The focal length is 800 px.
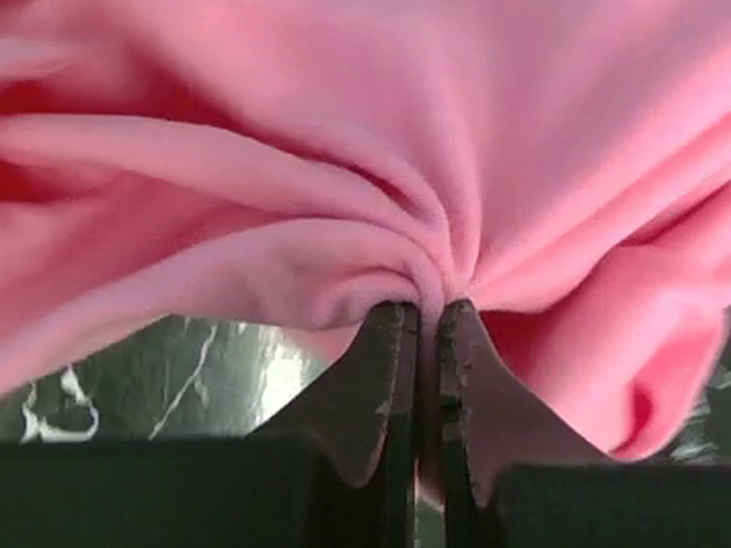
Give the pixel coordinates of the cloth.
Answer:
[458,66]

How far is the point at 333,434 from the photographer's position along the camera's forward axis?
0.086 m

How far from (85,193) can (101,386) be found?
0.106 m

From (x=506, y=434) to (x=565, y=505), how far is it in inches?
1.78

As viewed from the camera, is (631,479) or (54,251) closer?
(631,479)

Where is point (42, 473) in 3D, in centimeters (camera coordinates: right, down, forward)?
(-1.4, 0.8, 3.6)

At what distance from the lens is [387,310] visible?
134 mm

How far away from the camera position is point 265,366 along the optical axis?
0.323m

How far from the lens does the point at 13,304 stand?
236 millimetres

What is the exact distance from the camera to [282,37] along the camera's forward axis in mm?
207

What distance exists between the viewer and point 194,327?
1.033 feet

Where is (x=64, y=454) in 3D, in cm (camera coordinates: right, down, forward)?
(-1.3, 0.8, 3.7)

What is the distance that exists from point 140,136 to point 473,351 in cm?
12.7

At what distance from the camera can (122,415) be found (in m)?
0.313

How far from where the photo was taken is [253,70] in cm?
20.7

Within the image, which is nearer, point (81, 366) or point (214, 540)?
point (214, 540)

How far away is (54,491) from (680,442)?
381 millimetres
